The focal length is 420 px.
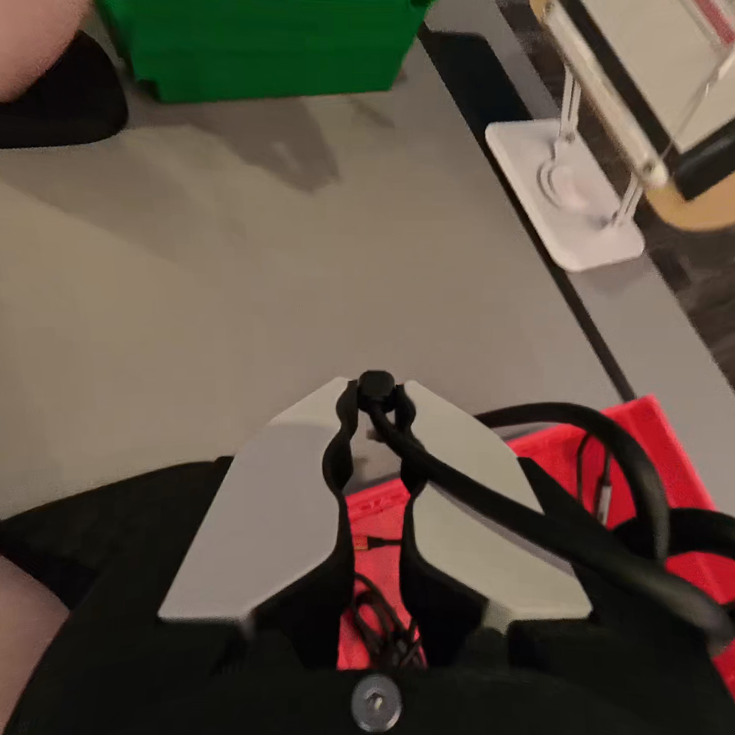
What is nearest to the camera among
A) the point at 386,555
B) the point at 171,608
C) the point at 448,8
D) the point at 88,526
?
the point at 171,608

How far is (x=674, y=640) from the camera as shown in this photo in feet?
0.180

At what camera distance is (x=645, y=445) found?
329 millimetres

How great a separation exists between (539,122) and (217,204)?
45.9cm

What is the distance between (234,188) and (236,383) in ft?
0.647

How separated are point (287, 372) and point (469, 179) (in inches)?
13.27

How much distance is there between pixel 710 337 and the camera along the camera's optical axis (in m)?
1.683

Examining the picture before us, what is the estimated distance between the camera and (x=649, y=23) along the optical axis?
39.0cm

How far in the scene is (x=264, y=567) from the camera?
6.8cm

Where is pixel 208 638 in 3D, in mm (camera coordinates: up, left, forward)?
(-39, 23, 58)

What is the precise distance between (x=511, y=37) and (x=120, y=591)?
84.3 centimetres

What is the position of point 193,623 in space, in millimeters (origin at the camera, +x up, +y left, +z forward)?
(-38, 26, 60)

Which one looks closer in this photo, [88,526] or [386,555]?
[88,526]

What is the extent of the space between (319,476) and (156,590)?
0.035 m

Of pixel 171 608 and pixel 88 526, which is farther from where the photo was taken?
pixel 88 526

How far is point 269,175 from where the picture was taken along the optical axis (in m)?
0.442

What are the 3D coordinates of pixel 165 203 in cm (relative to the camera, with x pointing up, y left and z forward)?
(14.1, 17.7, 39.6)

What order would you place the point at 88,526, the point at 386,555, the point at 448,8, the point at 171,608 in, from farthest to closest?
1. the point at 448,8
2. the point at 386,555
3. the point at 88,526
4. the point at 171,608

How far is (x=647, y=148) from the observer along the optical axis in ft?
1.265

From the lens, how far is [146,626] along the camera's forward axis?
60mm

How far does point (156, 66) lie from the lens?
404 mm
